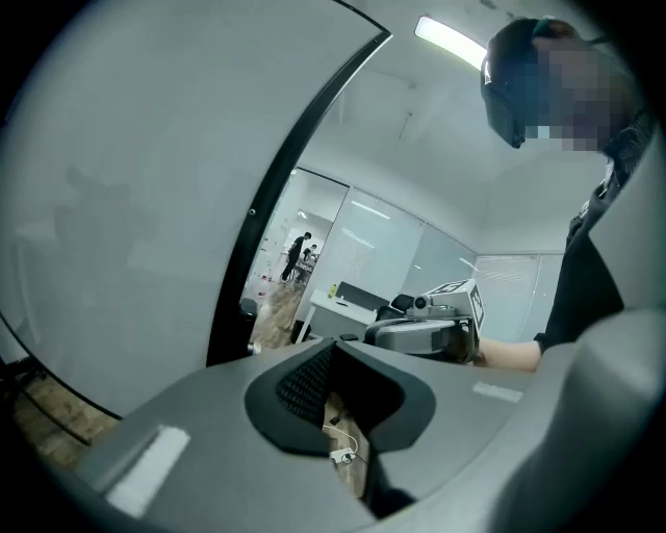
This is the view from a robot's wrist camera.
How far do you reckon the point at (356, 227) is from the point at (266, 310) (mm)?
2000 millimeters
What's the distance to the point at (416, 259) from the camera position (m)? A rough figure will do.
2.34 meters
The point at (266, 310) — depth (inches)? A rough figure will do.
98 inches
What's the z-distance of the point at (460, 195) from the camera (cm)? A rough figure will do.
224 centimeters
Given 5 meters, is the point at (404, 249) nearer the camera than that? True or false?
True
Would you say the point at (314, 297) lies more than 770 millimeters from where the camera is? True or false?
True
